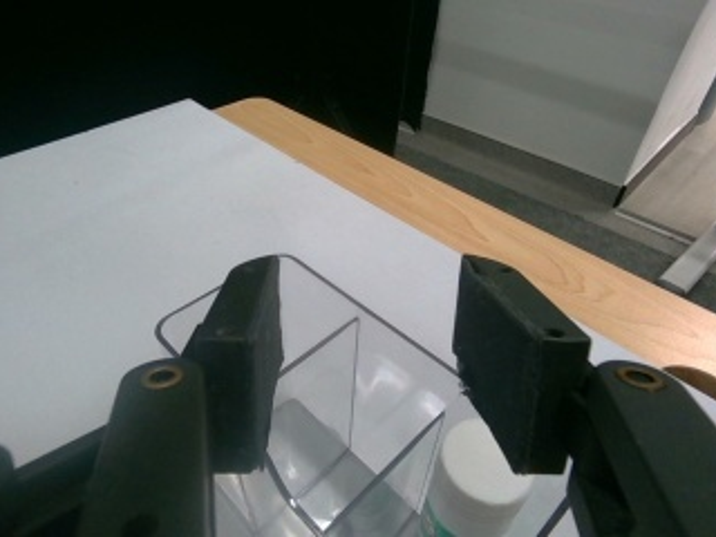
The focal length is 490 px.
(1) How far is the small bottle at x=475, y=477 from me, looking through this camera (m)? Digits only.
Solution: 0.130
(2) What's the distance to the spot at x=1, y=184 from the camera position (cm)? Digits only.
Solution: 39.9
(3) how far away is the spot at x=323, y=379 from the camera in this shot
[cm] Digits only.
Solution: 17.5
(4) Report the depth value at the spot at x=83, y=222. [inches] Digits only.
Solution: 14.4
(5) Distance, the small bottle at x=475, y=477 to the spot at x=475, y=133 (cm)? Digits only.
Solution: 179.7
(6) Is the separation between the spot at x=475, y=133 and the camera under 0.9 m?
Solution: No
